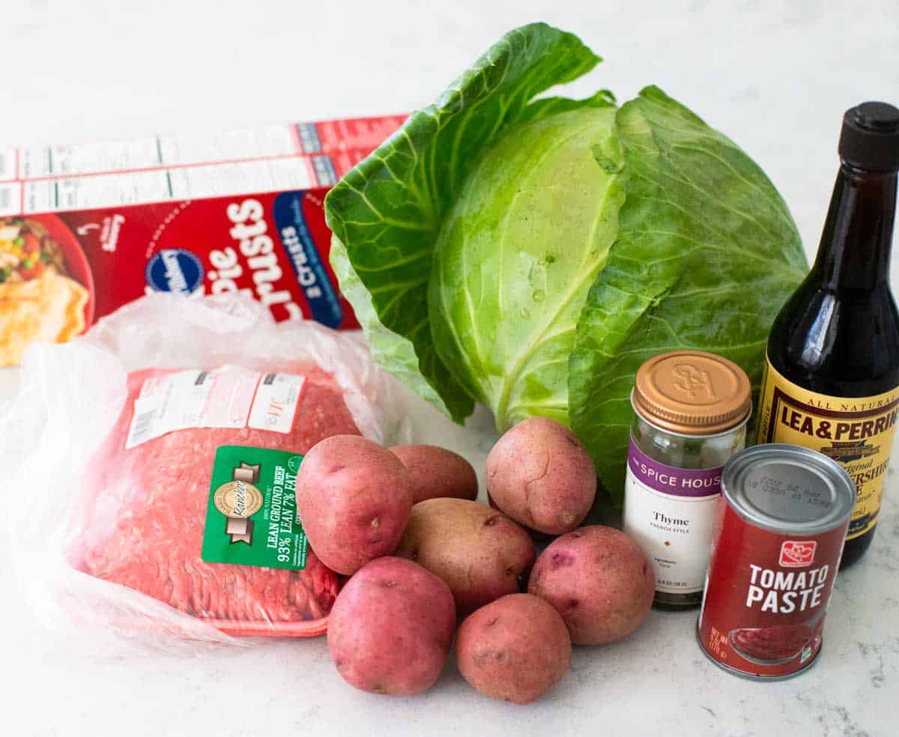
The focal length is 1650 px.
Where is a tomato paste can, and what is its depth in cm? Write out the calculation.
Position in the image: (774, 559)
Endpoints: (751, 678), (795, 446)
Apparent size = sqrt((795 - 751)**2 + (678 - 446)**2) = 236 px
Real size ~ 9.3 cm
Distance from the camera = focal length * real size / apparent size = 1650 * 9.3 / 236 = 65.0 cm
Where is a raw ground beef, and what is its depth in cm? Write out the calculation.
Position in the image: (175, 520)
Endpoints: (89, 502), (337, 577)
Apparent size = sqrt((337 - 89)**2 + (577 - 502)**2) = 259 px
Real size ~ 11.2 cm
Distance from the camera = focal length * real size / apparent size = 1650 * 11.2 / 259 = 71.4 cm
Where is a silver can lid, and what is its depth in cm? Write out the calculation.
Position in the image: (788, 489)
Endpoints: (721, 475), (854, 502)
Apparent size = sqrt((854 - 721)**2 + (502 - 475)**2) = 136 px
Real size ~ 5.3 cm
Distance from the camera = focal length * real size / apparent size = 1650 * 5.3 / 136 = 64.3 cm
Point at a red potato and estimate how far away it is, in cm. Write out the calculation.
Position in the image: (352, 502)
Endpoints: (349, 435), (356, 570)
Apparent size = sqrt((356 - 349)**2 + (570 - 435)**2) = 135 px
Real size ~ 5.5 cm
Distance from the camera = focal length * real size / apparent size = 1650 * 5.5 / 135 = 67.2 cm
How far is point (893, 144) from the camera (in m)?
0.614
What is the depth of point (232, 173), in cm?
88.6
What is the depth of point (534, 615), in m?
0.657
